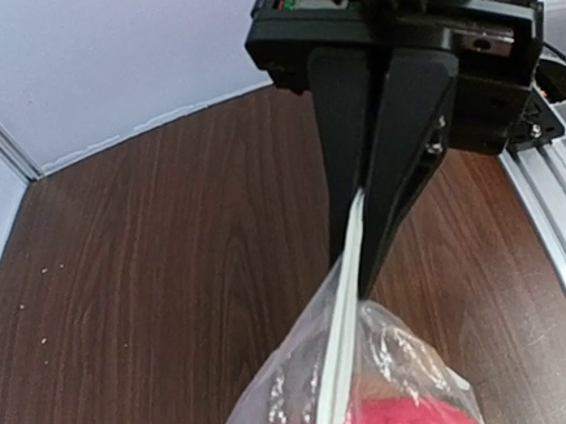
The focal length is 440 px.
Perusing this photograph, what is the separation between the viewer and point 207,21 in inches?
22.82

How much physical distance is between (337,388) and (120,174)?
1.873 ft

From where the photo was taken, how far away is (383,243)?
132 mm

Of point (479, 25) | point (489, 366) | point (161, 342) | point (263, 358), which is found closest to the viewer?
point (479, 25)

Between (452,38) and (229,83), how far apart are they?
1.831 ft

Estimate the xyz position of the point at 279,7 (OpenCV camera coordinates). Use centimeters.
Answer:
(-0.2, -7.0, 14.0)

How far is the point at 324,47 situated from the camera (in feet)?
0.436

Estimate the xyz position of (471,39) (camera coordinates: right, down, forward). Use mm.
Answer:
(60, -56, 125)

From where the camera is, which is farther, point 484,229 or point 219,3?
point 219,3

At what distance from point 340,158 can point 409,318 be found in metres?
0.240

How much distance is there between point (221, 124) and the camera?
0.584 metres

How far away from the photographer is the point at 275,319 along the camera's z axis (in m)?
0.374

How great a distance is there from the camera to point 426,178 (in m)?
0.163

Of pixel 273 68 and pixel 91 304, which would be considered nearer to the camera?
pixel 273 68

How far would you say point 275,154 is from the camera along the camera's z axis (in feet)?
1.665

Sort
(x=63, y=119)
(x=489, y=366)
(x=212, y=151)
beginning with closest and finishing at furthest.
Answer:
1. (x=489, y=366)
2. (x=212, y=151)
3. (x=63, y=119)

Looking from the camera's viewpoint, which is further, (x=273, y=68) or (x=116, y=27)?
(x=116, y=27)

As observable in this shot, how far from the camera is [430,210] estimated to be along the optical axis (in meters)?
0.386

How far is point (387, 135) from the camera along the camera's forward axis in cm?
12.4

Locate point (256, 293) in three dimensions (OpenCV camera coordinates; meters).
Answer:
(-0.024, 0.074, 0.397)

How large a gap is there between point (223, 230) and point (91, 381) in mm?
212

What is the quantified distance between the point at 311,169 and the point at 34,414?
1.358ft

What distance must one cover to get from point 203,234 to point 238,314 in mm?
112
